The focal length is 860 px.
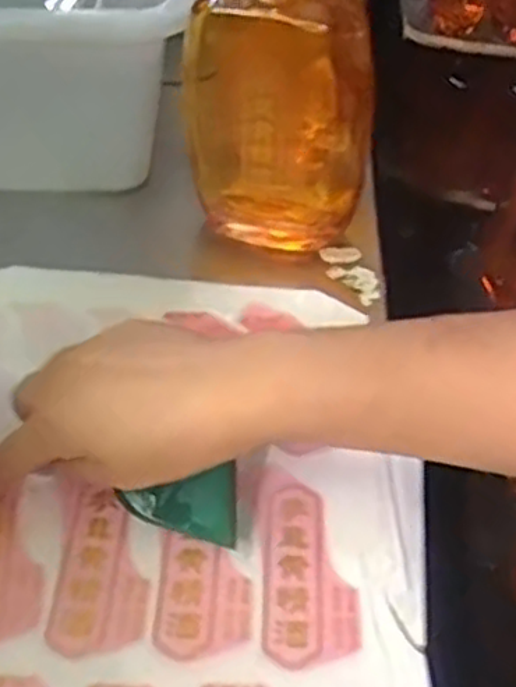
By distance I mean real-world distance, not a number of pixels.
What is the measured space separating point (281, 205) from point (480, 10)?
0.617 metres

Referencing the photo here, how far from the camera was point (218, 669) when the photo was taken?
362mm

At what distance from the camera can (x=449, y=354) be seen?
0.333m

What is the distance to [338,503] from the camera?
415mm

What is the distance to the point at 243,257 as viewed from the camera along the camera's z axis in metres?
0.590

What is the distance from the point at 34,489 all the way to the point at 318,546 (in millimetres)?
138

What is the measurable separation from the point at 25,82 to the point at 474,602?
0.512 meters

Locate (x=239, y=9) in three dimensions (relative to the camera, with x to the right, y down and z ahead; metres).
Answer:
(-0.010, -0.183, 0.463)

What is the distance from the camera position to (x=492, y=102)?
3.707 feet

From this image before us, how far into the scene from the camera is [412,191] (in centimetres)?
119.6

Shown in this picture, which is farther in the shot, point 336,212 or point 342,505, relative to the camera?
point 336,212

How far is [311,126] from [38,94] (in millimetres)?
184

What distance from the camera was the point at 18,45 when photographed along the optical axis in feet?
1.601

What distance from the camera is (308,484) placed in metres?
0.425

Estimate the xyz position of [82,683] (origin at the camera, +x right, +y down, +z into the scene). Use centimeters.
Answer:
(-7.2, 13.9, 35.5)

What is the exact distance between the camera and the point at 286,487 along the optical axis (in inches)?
16.68

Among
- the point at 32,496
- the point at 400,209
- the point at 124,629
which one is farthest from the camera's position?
the point at 400,209

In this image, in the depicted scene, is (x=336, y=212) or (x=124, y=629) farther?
(x=336, y=212)

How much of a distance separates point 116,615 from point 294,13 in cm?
32.6

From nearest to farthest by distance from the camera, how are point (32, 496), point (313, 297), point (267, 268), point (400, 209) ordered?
point (32, 496) < point (313, 297) < point (267, 268) < point (400, 209)

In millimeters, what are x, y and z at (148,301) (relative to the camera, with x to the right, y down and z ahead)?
(-67, -26, 522)

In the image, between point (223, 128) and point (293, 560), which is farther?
point (223, 128)

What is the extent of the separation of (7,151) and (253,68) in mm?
184
